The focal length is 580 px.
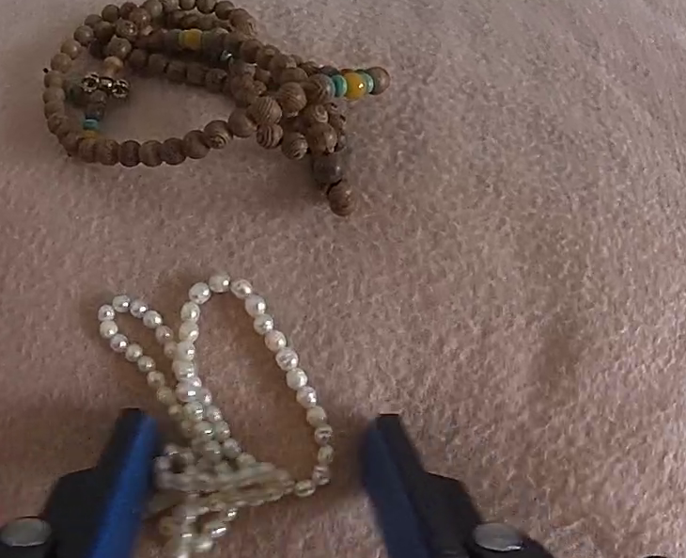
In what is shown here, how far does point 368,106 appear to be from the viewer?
163 mm

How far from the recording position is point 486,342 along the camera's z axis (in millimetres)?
134

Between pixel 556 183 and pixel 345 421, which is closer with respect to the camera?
pixel 345 421

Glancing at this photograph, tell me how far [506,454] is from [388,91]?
106mm

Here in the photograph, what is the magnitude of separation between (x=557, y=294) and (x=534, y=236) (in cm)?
1.7

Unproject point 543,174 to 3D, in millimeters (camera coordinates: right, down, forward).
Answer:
(58, -29, 158)

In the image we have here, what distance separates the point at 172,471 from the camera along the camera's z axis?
11.3 centimetres

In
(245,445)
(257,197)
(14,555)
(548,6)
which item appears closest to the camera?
(14,555)

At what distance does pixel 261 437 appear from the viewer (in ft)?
0.39

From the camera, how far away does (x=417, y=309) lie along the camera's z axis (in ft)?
0.44

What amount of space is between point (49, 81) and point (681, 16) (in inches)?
10.28

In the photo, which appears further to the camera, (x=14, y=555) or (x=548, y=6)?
(x=548, y=6)

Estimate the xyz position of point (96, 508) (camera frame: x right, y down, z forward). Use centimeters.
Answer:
(-3.7, 3.6, 7.9)

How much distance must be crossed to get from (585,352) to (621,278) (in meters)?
0.03

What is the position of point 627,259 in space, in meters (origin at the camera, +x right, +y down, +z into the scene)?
(0.080, -0.005, 0.148)

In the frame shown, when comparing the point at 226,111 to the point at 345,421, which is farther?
the point at 226,111

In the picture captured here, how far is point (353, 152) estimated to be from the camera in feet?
0.51

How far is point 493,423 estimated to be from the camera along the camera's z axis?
126mm

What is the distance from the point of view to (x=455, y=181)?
0.15 meters

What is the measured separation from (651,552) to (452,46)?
0.523 ft

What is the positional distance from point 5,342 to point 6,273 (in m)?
0.02

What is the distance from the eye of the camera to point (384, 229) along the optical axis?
5.69 inches

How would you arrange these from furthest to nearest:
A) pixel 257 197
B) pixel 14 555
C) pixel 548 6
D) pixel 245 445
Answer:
pixel 548 6
pixel 257 197
pixel 245 445
pixel 14 555
